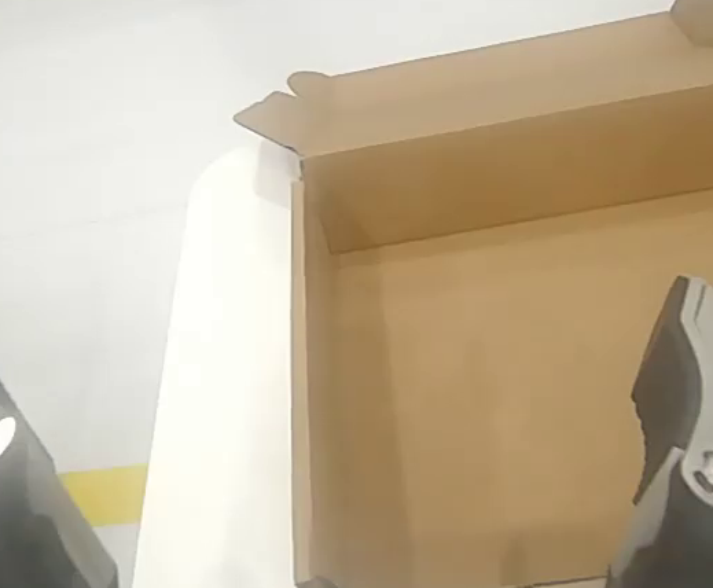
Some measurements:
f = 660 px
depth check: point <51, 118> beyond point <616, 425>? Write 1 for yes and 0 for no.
1
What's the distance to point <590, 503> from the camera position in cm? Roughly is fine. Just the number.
30
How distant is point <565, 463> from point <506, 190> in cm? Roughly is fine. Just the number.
16
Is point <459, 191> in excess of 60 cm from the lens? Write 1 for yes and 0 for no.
0
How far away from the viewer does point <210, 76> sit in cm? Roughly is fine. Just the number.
189
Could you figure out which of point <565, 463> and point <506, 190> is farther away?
point <506, 190>
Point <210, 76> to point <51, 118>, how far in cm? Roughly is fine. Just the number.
51
